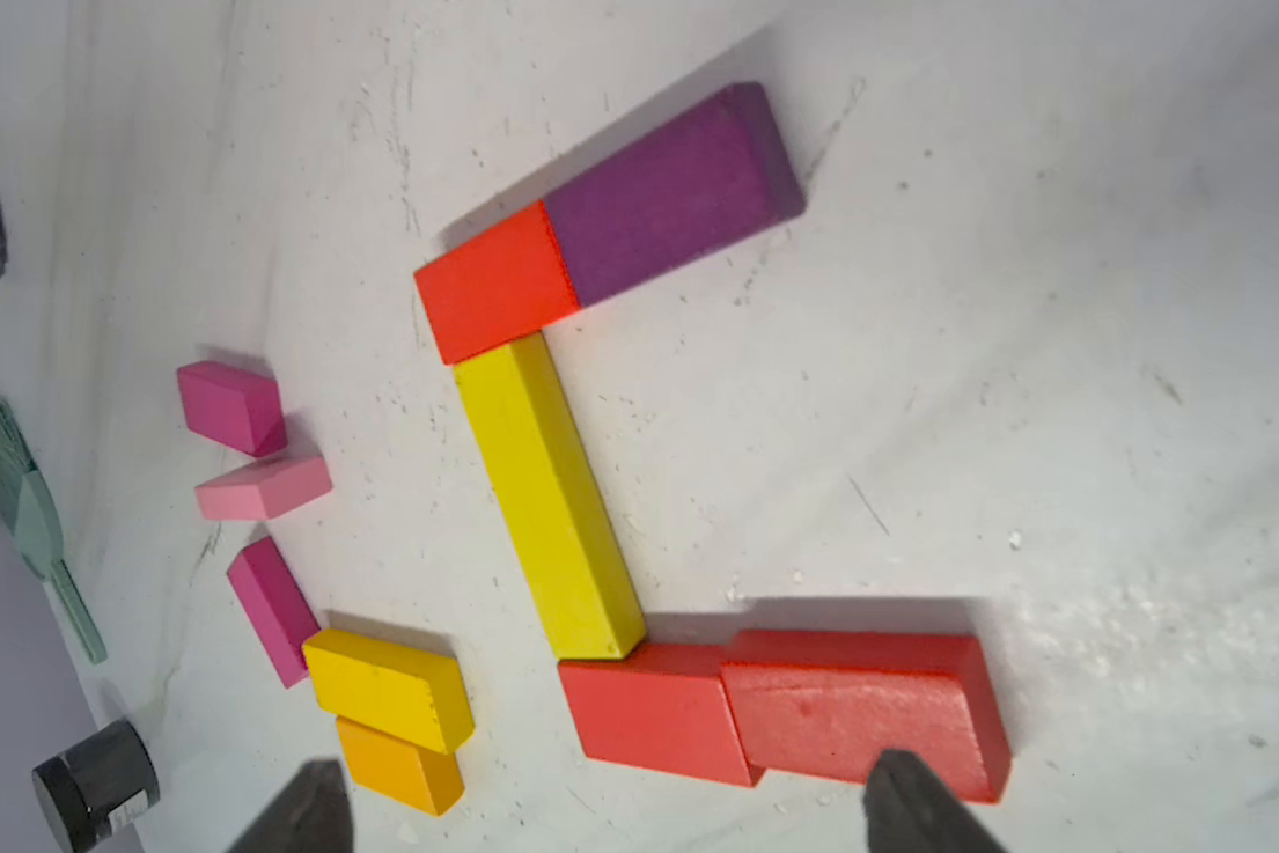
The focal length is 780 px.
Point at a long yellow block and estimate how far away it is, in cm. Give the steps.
Position in the image: (512, 387)
Edges: (495, 348), (607, 659)
Apparent size = √((607 - 495)² + (659 - 348)²) = 331 px
True size ≈ 8.9 cm
Distance = focal length · true size / apparent size = 780 · 8.9 / 331 = 21.0 cm
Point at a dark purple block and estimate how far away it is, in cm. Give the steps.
Position in the image: (681, 193)
Edges: (645, 135), (698, 257)
Apparent size = √((698 - 645)² + (257 - 135)²) = 133 px
True size ≈ 2.8 cm
Distance = focal length · true size / apparent size = 780 · 2.8 / 133 = 16.4 cm
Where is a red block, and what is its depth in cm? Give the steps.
Position in the image: (836, 696)
Edges: (731, 712), (1000, 719)
Apparent size = √((1000 - 731)² + (719 - 712)²) = 269 px
True size ≈ 6.1 cm
Distance = focal length · true size / apparent size = 780 · 6.1 / 269 = 17.7 cm
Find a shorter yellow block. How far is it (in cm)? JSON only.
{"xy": [388, 685], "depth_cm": 30.7}
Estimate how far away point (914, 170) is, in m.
0.16
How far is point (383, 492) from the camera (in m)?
0.30
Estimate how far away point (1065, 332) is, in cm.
14.7
